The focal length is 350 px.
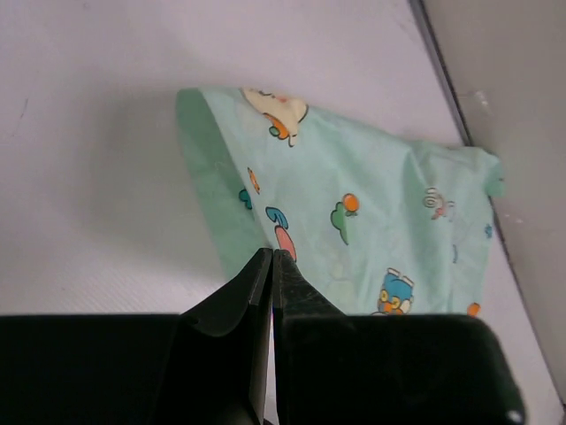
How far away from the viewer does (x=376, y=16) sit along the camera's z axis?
40.3 cm

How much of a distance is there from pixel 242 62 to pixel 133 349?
303 mm

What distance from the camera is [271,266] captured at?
120 mm

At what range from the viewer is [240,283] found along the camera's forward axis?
101mm

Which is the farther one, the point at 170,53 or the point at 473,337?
the point at 170,53

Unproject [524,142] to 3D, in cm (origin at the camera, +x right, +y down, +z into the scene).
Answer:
(34.0, -10.6, 48.7)

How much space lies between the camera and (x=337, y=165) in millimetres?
346

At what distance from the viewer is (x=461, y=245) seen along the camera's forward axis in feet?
1.66

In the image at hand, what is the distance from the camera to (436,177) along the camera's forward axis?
443 mm

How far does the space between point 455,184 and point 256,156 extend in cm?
34.1

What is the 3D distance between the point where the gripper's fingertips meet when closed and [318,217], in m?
0.19

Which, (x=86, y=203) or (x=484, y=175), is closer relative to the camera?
(x=86, y=203)

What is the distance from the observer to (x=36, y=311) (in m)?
0.21

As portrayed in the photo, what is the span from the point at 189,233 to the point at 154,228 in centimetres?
2.7

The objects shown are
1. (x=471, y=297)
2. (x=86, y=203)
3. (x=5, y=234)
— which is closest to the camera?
(x=5, y=234)

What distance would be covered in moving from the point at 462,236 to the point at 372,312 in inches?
8.61

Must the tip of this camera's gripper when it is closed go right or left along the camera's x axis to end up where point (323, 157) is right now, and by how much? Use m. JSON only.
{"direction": "right", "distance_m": 0.042}

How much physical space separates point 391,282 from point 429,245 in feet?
0.30

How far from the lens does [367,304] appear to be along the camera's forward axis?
0.38m

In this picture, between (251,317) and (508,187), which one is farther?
(508,187)

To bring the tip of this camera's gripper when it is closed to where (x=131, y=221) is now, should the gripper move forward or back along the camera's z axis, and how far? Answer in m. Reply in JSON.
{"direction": "forward", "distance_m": 0.093}

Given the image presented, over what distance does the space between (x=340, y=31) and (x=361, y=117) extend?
9.3 cm

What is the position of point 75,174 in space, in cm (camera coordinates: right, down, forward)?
(-13.6, -2.8, 22.3)

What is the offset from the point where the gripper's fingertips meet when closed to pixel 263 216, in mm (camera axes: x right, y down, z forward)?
(-12, -17, 132)

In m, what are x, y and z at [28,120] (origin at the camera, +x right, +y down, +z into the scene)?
(-0.157, -0.059, 0.209)

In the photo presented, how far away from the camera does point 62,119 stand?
0.717 feet

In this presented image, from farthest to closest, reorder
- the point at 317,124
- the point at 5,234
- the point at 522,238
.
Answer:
1. the point at 522,238
2. the point at 317,124
3. the point at 5,234
